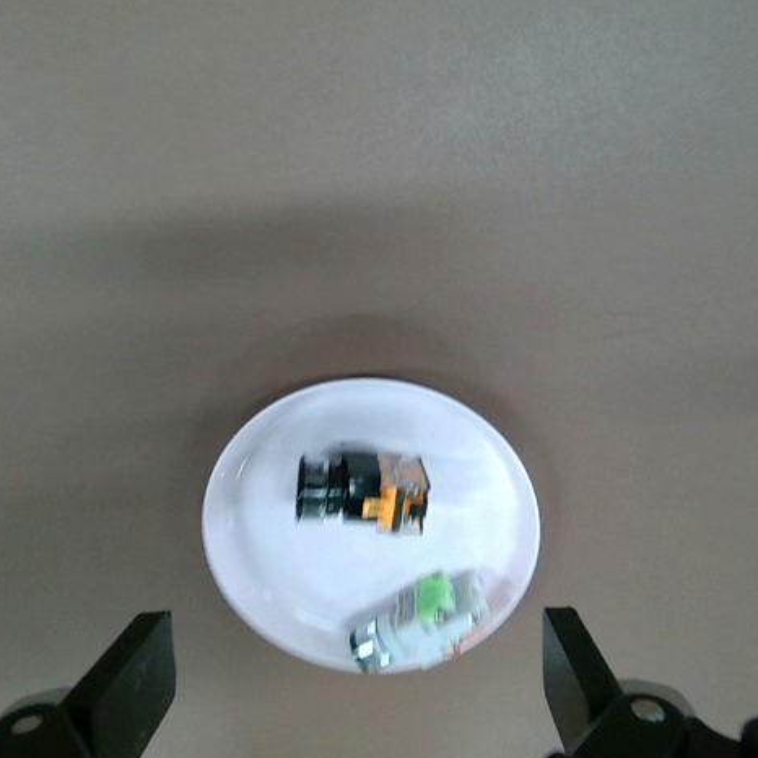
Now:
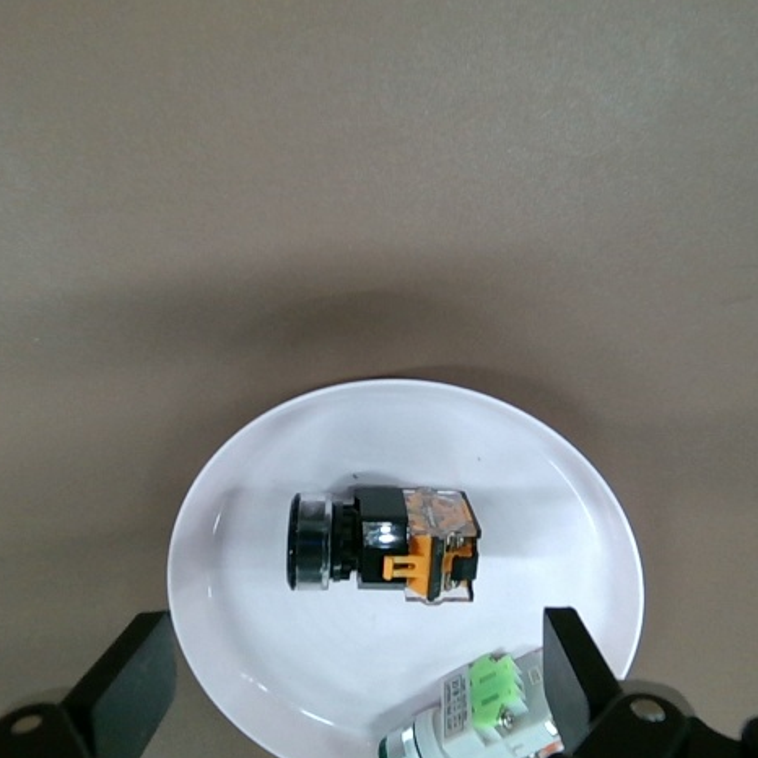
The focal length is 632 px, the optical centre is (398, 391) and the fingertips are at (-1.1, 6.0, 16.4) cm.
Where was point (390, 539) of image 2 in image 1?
[368, 490]
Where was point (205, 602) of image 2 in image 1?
[229, 530]
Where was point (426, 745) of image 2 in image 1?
[384, 633]
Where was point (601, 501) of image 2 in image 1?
[514, 470]
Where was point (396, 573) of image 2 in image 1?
[370, 514]
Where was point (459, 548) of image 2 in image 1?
[415, 498]
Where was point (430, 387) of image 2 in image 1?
[400, 386]
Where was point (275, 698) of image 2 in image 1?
[276, 602]
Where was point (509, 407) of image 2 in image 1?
[455, 403]
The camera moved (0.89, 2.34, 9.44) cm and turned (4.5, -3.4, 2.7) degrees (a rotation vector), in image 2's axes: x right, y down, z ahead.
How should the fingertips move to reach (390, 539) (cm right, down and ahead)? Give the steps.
Same point in image 1: (368, 490)
Lens distortion: small
Without the rotation = (368, 490) rotated by (-4.5, 3.4, -2.7) degrees = (411, 542)
Parallax in x = 411 - 390 = 21 px
Pixels from centre = 411 - 398 = 13 px
Depth = (focal length * move right - pixels from centre * move ahead) / parallax = (632 * 0.89 - 13 * 9.44) / 21 = (562.48 - 122.72) / 21 = 439.76 / 21 = 20.9 cm
Right of the camera = (x - centre x) * depth / focal length = (390 - 398) * 20.9 / 632 = -0.3 cm
Down from the camera = (y - centre y) * depth / focal length = (539 - 391) * 20.9 / 632 = 4.9 cm
Offset = (right, down, depth) - fingertips = (-0.3, 4.9, 20.9) - (-1.1, 6.0, 16.4) = (0.8, -1.1, 4.5) cm
If I closed now, would that point be between the fingertips? no
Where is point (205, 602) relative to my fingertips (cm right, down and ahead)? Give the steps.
Same point in image 1: (229, 530)
Lens distortion: small
Without the rotation = (229, 530) rotated by (-4.5, 3.4, -2.7) degrees = (273, 588)
Parallax in x = 273 - 205 = 68 px
Pixels from centre = 273 - 398 = -125 px
Depth = (focal length * move right - pixels from centre * move ahead) / parallax = (632 * 0.89 - (-125) * 9.44) / 68 = (562.48 - (-1180)) / 68 = 1742.48 / 68 = 25.6 cm
Right of the camera = (x - centre x) * depth / focal length = (205 - 398) * 25.6 / 632 = -7.8 cm
Down from the camera = (y - centre y) * depth / focal length = (602 - 391) * 25.6 / 632 = 8.5 cm
Offset = (right, down, depth) - fingertips = (-7.8, 8.5, 25.6) - (-1.1, 6.0, 16.4) = (-6.7, 2.5, 9.2) cm
If I closed now, would that point be between the fingertips? no
